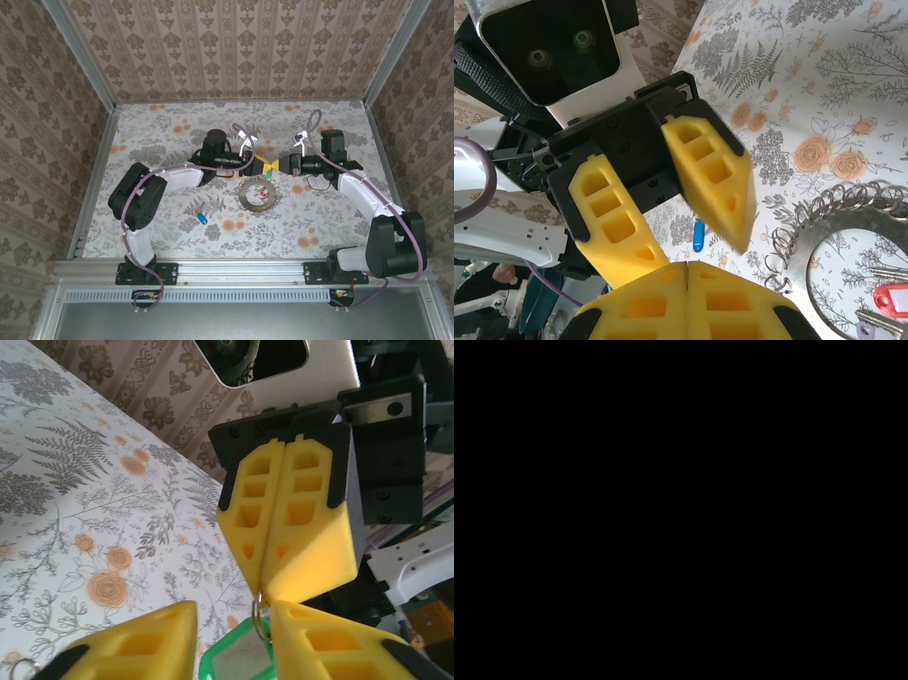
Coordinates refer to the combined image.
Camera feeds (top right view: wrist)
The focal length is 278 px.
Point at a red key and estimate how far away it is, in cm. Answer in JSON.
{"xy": [890, 298], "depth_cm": 20.0}
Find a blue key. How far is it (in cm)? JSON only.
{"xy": [698, 237], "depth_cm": 40.0}
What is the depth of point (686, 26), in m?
0.763
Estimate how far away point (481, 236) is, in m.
0.399
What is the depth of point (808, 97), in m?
0.321
